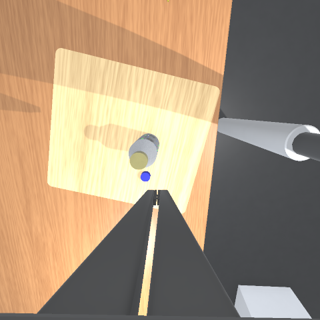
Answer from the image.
Left/right offset of the cap at pixel (145, 176) with respect to the end effector, in metres? Just about 0.05m to the left.
how far ahead of the gripper tips is the bottle at pixel (145, 148) along its axis
Use metres. Roughly 0.17m.
Give the lateral move that would center the gripper on the bottle at pixel (145, 148). Use metres. That's 0.03m to the left.
Going 0.38m along the direction the fingers point: short of the cap at pixel (145, 176) still? Answer yes or no. No.
